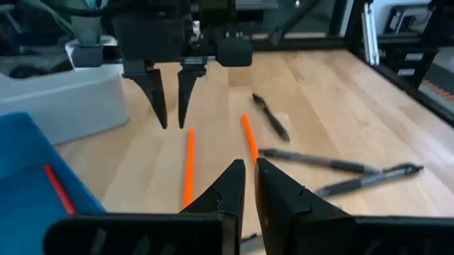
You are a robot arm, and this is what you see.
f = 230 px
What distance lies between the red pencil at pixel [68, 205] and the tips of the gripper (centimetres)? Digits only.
22.0
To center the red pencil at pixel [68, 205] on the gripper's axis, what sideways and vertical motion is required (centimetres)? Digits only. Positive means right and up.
-17.4, -9.6
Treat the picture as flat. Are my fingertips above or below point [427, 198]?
above
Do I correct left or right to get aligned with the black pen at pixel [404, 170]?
right
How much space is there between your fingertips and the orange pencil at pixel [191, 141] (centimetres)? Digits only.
22.2
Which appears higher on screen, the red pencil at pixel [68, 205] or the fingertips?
the fingertips
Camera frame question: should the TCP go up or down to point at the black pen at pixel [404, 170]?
down
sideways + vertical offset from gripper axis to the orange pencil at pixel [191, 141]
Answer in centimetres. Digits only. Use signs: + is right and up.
-6.3, -7.0
